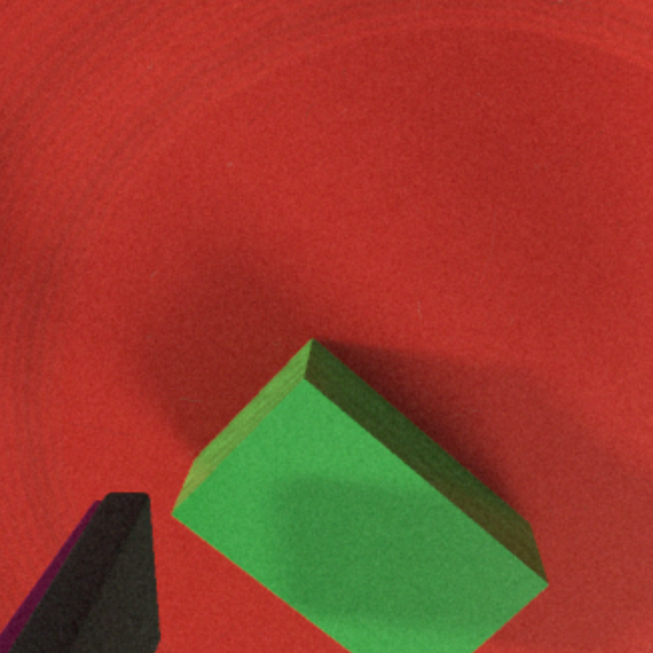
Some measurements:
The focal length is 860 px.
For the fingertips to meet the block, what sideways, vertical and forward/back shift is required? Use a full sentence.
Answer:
You'd move 13 mm to the left, 0 mm up and 12 mm forward.
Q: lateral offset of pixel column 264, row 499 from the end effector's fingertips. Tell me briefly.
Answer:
Best guess: 28 mm to the left.
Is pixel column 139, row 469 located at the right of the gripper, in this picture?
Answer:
nope
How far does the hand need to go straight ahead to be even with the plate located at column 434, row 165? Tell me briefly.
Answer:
29 mm in the pointing direction.
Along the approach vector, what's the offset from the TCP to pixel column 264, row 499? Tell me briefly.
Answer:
Something like 11 mm.
